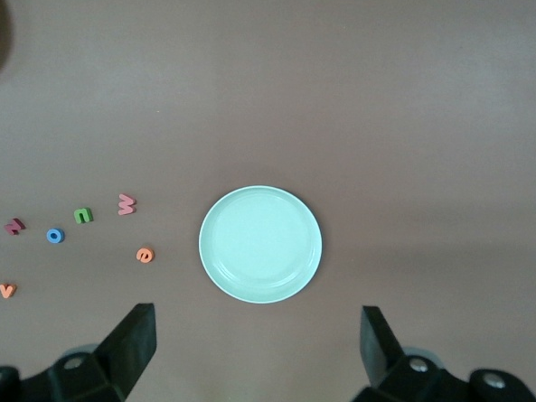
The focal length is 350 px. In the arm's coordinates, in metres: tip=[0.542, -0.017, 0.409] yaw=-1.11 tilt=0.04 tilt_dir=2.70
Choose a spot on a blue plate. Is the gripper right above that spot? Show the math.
Blue plate: at (260, 238)
Spot straight below the gripper: (282, 189)
Gap right in the image ≈ -0.039 m
Gap up in the image ≈ -0.086 m
Image right, in the arm's axes = (cos(yaw), sin(yaw)) = (cos(-1.11), sin(-1.11)) = (0.445, -0.896)
Image up, in the arm's axes = (-sin(yaw), cos(yaw)) = (0.896, 0.445)
Move = gap right · image right + gap up · image up = -0.039 · (0.445, -0.896) + (-0.086) · (0.896, 0.445) = (-0.094, -0.003) m
Target = tip + move = (0.542, -0.017) + (-0.094, -0.003) = (0.448, -0.020) m
Distance to move = √((-0.094)² + (-0.003)²) = 0.094 m
Lined up (within 0.02 m)? 0.094 ≥ 0.02, so no
